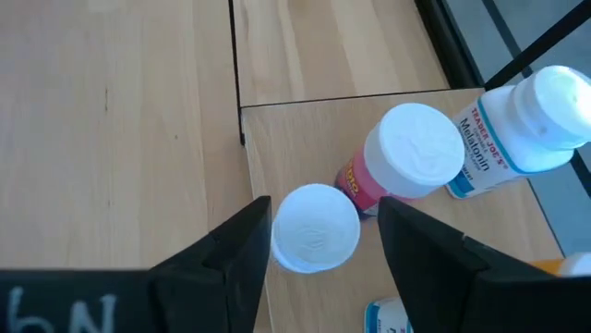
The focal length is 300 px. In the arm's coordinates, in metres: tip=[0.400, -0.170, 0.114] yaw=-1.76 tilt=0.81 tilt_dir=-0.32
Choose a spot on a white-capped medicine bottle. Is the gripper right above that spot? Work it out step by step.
White-capped medicine bottle: pixel (524, 125)
Spot straight below the gripper: (318, 222)
Gap right in the picture: about 0.100 m
Gap up in the picture: about 0.049 m
Picture right, in the arm's axes = (cos(yaw), sin(yaw)) = (cos(-1.76), sin(-1.76)) = (-0.188, -0.982)
Picture up, in the arm's axes = (-sin(yaw), cos(yaw)) = (0.982, -0.188)
Move = gap right * picture right + gap up * picture up = 0.100 * (-0.188, -0.982) + 0.049 * (0.982, -0.188) = (0.029, -0.107) m
New position = tip + move = (0.400, -0.170) + (0.029, -0.107) = (0.429, -0.277) m
Distance to move = sqrt(0.029^2 + (-0.107)^2) = 0.111 m
Lined up (within 0.02 m)? 0.111 >= 0.02, so no
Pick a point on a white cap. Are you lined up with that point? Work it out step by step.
White cap: pixel (413, 151)
Spot straight below the gripper: (318, 222)
Gap right in the picture: about 0.037 m
Gap up in the picture: about 0.026 m
Picture right, in the arm's axes = (cos(yaw), sin(yaw)) = (cos(-1.76), sin(-1.76)) = (-0.188, -0.982)
Picture up, in the arm's axes = (-sin(yaw), cos(yaw)) = (0.982, -0.188)
Move = gap right * picture right + gap up * picture up = 0.037 * (-0.188, -0.982) + 0.026 * (0.982, -0.188) = (0.019, -0.041) m
New position = tip + move = (0.400, -0.170) + (0.019, -0.041) = (0.419, -0.211) m
Distance to move = sqrt(0.019^2 + (-0.041)^2) = 0.045 m
Lined up (within 0.02 m)? 0.045 >= 0.02, so no
